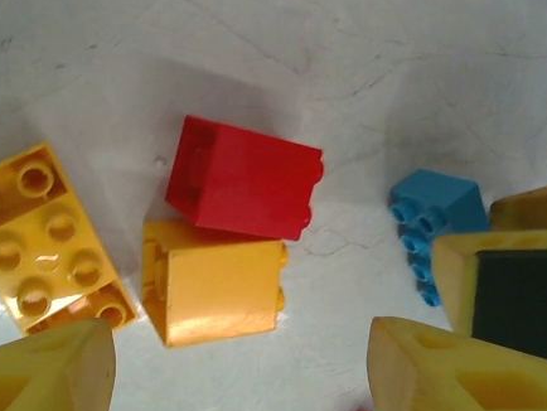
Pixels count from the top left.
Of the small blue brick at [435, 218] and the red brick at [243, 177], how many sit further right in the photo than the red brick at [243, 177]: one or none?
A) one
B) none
A) one

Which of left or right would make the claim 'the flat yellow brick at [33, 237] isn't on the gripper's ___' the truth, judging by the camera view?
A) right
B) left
A) right

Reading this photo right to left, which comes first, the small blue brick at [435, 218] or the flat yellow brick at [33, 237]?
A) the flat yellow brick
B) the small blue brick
B) the small blue brick

